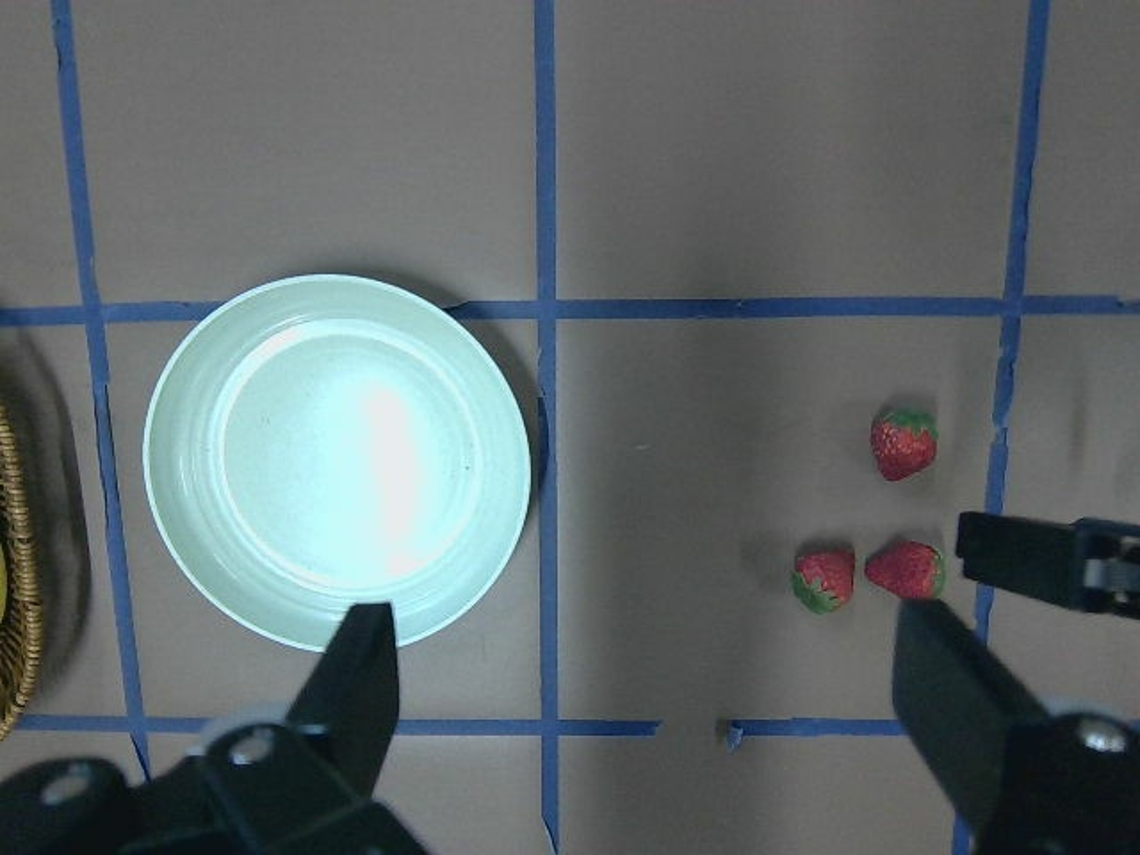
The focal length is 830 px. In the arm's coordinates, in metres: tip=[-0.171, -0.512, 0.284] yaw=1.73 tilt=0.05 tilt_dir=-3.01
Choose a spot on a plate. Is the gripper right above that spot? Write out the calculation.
Plate: at (339, 453)
Spot straight below the gripper: (617, 415)
Gap right in the image ≈ -0.146 m
Gap up in the image ≈ -0.018 m
Image right, in the arm's axes = (cos(yaw), sin(yaw)) = (cos(1.73), sin(1.73)) = (-0.159, 0.987)
Image up, in the arm's axes = (-sin(yaw), cos(yaw)) = (-0.987, -0.159)
Move = gap right · image right + gap up · image up = -0.146 · (-0.159, 0.987) + (-0.018) · (-0.987, -0.159) = (0.041, -0.141) m
New position = tip + move = (-0.171, -0.512) + (0.041, -0.141) = (-0.130, -0.653) m
Length of the move = √(0.041² + (-0.141)²) = 0.147 m
Lined up (within 0.02 m)? 0.147 ≥ 0.02, so no
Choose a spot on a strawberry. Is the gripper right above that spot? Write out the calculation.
Strawberry: at (825, 574)
Spot straight below the gripper: (617, 415)
Gap right in the image ≈ 0.105 m
Gap up in the image ≈ -0.080 m
Image right, in the arm's axes = (cos(yaw), sin(yaw)) = (cos(1.73), sin(1.73)) = (-0.159, 0.987)
Image up, in the arm's axes = (-sin(yaw), cos(yaw)) = (-0.987, -0.159)
Move = gap right · image right + gap up · image up = 0.105 · (-0.159, 0.987) + (-0.080) · (-0.987, -0.159) = (0.062, 0.116) m
New position = tip + move = (-0.171, -0.512) + (0.062, 0.116) = (-0.109, -0.396) m
Length of the move = √(0.062² + 0.116²) = 0.132 m
Lined up (within 0.02 m)? 0.132 ≥ 0.02, so no
